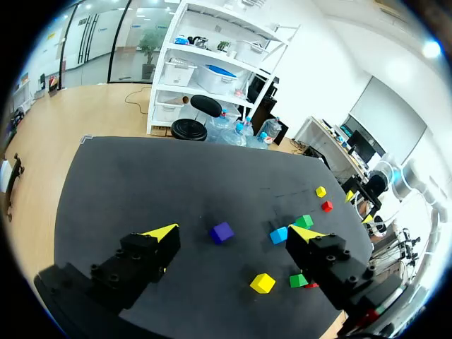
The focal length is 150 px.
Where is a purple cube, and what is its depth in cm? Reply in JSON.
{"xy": [222, 232], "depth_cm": 25.5}
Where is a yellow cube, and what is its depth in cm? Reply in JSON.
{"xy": [263, 284], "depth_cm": 20.8}
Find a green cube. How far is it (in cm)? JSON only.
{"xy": [299, 280], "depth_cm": 23.3}
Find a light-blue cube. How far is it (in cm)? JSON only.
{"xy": [278, 236], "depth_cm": 30.3}
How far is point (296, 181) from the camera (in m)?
0.536
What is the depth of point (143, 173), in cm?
29.3
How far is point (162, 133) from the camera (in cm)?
148.4
